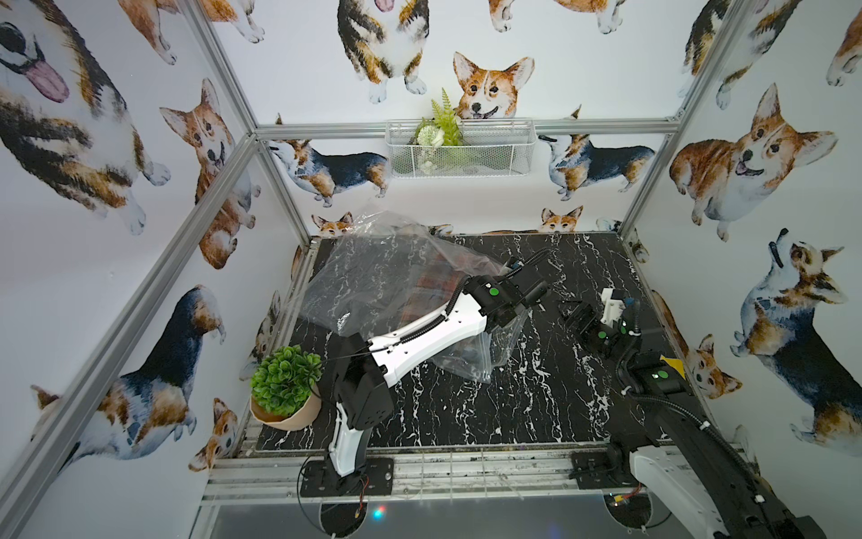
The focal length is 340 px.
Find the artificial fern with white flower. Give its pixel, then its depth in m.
(436, 139), 0.828 m
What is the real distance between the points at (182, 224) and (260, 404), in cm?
41.3
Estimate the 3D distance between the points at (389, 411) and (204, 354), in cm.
49.5
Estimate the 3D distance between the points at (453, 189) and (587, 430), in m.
0.79
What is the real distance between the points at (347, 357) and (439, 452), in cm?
46.5
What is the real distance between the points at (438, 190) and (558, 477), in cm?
87.1
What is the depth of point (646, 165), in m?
1.07
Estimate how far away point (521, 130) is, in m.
0.94
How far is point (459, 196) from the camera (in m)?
1.15
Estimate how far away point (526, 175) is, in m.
0.94
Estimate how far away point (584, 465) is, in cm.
76.1
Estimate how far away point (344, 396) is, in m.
0.50
